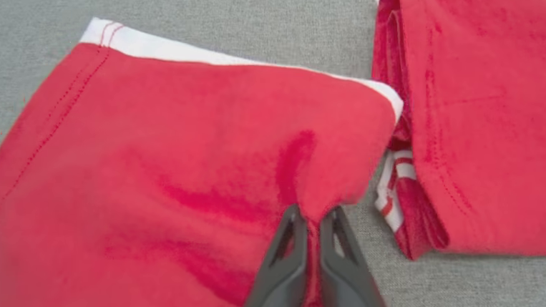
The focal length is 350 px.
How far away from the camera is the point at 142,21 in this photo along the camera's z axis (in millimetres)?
255

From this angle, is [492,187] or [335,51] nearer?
[492,187]

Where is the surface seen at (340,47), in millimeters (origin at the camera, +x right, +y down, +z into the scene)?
(43, -67, 226)

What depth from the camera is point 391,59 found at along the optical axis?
0.196 m

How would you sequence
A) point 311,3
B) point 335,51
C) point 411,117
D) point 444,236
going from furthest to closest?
point 311,3 → point 335,51 → point 411,117 → point 444,236

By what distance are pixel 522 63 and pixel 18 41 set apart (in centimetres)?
31.4

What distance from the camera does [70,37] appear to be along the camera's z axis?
25.3 cm

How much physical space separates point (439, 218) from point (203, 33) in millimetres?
186

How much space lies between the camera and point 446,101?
0.529 ft

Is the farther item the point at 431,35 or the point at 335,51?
the point at 335,51

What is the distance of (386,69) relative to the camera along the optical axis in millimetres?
198

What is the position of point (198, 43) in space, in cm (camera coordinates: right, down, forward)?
(-4.7, -7.1, 23.8)

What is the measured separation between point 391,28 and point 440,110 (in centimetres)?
6.7

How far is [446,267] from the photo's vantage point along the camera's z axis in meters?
0.152

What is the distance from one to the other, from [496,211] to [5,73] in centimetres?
29.3

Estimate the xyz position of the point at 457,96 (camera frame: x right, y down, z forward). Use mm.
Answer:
(87, -27, 163)

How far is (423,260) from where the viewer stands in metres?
0.155

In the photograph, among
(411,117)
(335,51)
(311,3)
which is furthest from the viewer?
(311,3)

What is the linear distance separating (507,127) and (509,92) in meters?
0.020

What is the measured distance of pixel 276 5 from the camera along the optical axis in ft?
0.834

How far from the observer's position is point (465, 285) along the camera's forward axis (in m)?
0.147

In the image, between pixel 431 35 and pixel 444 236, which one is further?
pixel 431 35

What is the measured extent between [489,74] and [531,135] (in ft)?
0.120
